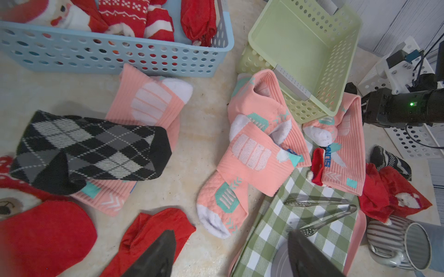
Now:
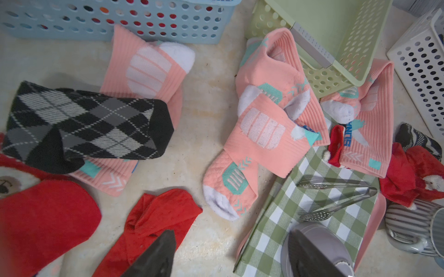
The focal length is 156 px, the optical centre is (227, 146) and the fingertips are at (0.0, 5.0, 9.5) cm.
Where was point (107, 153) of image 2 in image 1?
[108, 175]
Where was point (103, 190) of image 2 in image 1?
[101, 210]
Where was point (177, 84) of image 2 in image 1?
[176, 112]
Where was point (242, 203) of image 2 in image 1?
[234, 221]
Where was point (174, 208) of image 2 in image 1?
[169, 227]
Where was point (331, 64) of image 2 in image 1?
[308, 98]
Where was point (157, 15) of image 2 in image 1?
[161, 56]
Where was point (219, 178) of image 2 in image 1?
[212, 197]
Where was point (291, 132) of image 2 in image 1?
[276, 155]
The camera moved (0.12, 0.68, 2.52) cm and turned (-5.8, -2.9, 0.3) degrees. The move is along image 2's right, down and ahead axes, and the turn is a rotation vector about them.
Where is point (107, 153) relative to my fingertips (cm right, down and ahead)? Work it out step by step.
In image 1: (108, 175)
Lens distortion: small
With the camera's turn undone = (108, 175) rotated by (5.8, 2.9, -0.3) degrees = (122, 159)
Parallax in x = 122 - 107 = 15 px
Pixels from centre = 122 - 227 = -105 px
Depth = (focal length * move right - pixels from centre * move ahead) / parallax = (156 * 0.12 - (-105) * 2.52) / 15 = (18.72 - (-264.6)) / 15 = 283.32 / 15 = 18.9 cm
Right of the camera = (x - centre x) * depth / focal length = (107 - 227) * 18.9 / 156 = -14.5 cm
Down from the camera = (y - centre y) * depth / focal length = (153 - 146) * 18.9 / 156 = 0.8 cm
Offset = (right, down, depth) - fingertips = (-14.5, 0.8, 18.9) - (0.0, 5.0, 9.5) = (-14.5, -4.2, 9.4) cm
Between the fingers? no
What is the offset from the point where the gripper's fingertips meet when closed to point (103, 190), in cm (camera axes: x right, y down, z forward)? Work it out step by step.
In image 1: (101, 210)
Lens distortion: small
With the camera's turn undone = (101, 210) rotated by (5.8, 2.9, -0.3) degrees = (118, 191)
Parallax in x = 118 - 103 = 15 px
Pixels from centre = 118 - 227 = -109 px
Depth = (focal length * move right - pixels from centre * move ahead) / parallax = (156 * 0.12 - (-109) * 2.52) / 15 = (18.72 - (-274.68)) / 15 = 293.4 / 15 = 19.6 cm
Right of the camera ≈ -15.7 cm
Down from the camera ≈ 5.2 cm
Offset = (right, down, depth) - fingertips = (-15.7, 5.2, 19.6) - (0.0, 5.0, 9.5) = (-15.7, 0.2, 10.1) cm
Between the fingers? no
